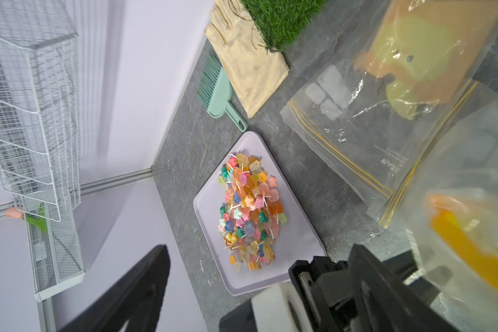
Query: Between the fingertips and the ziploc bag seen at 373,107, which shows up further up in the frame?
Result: the ziploc bag seen at 373,107
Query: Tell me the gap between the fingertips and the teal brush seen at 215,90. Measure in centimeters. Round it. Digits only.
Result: 43
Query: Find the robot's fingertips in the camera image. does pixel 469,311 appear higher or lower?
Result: lower
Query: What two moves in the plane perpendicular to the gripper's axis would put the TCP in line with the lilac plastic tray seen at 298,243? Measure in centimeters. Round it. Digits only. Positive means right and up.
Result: (7, -24)
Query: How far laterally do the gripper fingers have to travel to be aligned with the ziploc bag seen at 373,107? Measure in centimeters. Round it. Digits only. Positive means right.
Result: 15
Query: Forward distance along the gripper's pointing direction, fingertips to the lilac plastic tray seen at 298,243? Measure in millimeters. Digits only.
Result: 204
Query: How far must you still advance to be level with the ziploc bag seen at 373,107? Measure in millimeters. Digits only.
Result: 198
